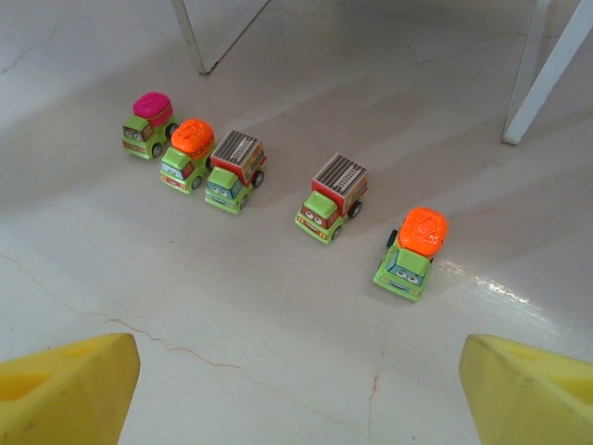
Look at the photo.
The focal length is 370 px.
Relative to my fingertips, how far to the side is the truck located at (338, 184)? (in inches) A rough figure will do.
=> right: 1 inch
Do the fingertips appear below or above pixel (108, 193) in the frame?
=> below
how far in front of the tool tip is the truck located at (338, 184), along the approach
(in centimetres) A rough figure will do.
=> 15 centimetres
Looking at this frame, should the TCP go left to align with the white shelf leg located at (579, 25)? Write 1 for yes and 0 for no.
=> 0
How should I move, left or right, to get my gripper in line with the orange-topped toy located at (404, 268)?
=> right
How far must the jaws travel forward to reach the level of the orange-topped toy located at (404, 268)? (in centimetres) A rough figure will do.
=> 11 centimetres
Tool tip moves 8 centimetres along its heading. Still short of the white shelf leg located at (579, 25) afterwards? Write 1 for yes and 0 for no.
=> 1
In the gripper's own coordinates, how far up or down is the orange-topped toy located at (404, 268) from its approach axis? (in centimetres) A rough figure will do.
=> down: 5 centimetres
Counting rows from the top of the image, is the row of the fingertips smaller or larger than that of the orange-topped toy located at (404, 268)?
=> larger
